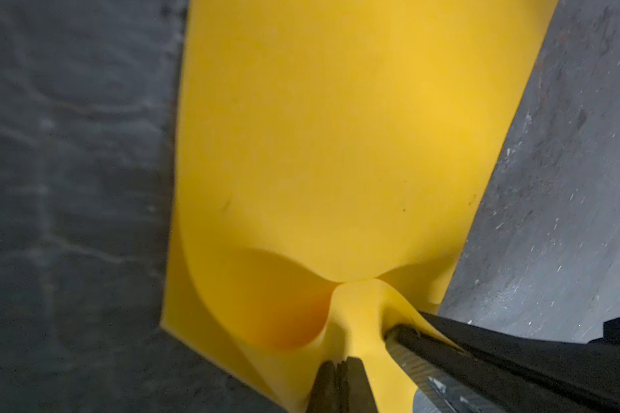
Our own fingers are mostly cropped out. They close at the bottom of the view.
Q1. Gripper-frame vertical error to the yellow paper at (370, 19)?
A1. up: 0.086 metres

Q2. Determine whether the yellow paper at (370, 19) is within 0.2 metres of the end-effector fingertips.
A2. yes

